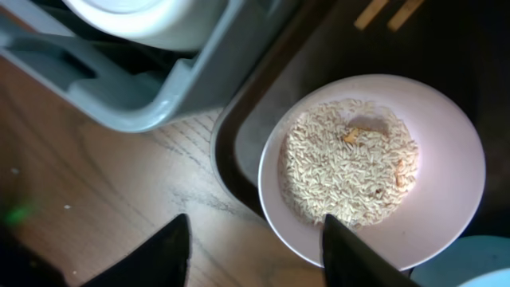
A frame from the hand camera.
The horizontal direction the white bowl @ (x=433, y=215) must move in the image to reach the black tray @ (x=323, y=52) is left.
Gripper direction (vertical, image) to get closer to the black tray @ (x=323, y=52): up.
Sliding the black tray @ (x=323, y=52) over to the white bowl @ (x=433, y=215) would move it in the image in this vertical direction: down.
